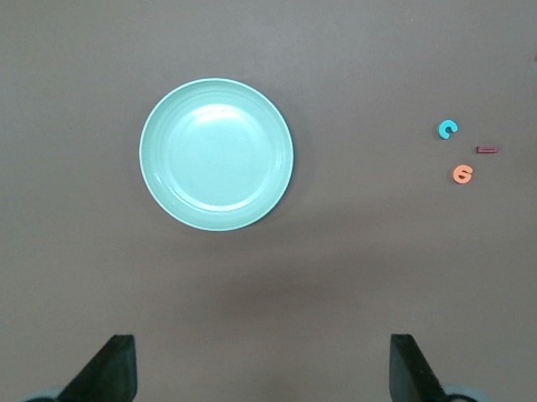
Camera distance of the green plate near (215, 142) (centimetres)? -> 56.8cm
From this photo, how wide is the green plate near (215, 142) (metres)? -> 0.197m
